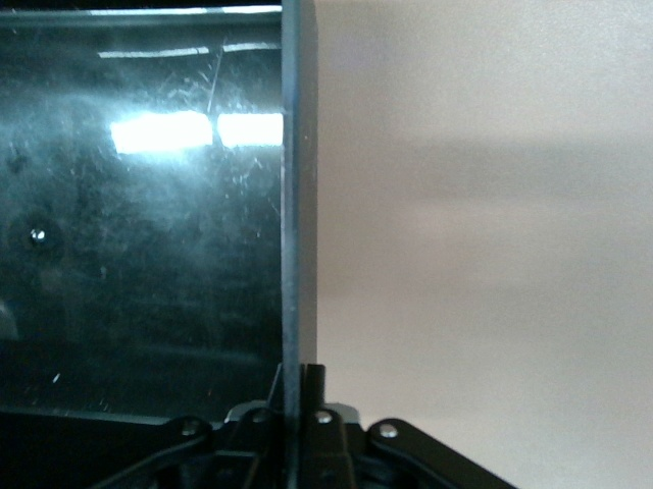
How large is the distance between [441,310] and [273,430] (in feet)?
0.526

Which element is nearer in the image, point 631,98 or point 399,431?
point 399,431

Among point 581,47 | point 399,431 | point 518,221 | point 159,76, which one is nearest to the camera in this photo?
point 399,431

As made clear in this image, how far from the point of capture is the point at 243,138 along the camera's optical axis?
174 millimetres

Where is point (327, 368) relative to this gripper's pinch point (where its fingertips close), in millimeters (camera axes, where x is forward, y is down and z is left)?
(103, 23, -9)

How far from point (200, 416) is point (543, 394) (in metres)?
0.224

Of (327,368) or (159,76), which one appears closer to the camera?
(159,76)

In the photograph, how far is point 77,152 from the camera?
0.184m

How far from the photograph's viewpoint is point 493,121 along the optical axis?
208 mm

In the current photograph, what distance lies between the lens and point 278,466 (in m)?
0.117

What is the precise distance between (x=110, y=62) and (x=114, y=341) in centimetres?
13.5

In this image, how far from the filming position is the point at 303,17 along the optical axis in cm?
10.0

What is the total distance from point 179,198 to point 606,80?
0.722ft

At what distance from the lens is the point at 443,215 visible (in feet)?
0.743

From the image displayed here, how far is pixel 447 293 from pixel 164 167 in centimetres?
17.4

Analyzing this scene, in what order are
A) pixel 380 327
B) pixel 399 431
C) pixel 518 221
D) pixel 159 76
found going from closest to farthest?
pixel 399 431, pixel 159 76, pixel 518 221, pixel 380 327

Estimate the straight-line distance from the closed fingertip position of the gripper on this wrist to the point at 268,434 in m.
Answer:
0.055

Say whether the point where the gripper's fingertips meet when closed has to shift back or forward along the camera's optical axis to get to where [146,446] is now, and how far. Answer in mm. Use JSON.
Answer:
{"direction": "back", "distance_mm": 60}

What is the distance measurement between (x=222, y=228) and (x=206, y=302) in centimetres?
3.8

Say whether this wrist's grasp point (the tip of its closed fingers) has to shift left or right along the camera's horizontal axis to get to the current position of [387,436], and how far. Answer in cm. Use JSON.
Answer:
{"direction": "right", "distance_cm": 2.7}

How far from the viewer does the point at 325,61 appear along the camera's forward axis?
200mm

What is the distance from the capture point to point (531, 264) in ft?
0.772

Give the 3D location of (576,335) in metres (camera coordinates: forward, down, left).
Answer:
(0.252, 0.058, -0.159)

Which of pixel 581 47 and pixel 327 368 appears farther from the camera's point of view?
pixel 327 368

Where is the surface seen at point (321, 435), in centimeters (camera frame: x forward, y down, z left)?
(10.8, 5.2, 0.2)

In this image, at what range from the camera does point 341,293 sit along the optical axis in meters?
0.246

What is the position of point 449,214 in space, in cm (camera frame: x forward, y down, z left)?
(22.6, -1.8, -6.9)
